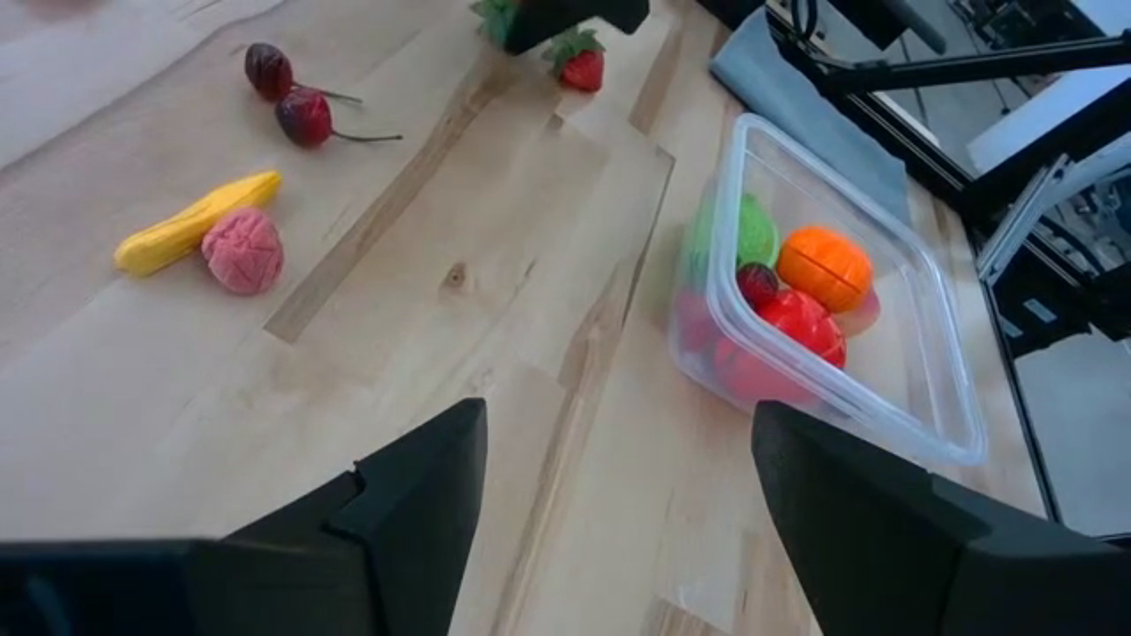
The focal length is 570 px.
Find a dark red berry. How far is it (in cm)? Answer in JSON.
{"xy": [755, 276], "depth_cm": 27.6}
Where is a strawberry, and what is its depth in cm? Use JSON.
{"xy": [575, 52], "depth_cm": 35.5}
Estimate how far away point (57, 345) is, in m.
0.170
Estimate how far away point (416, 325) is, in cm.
23.4
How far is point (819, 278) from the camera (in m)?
0.305
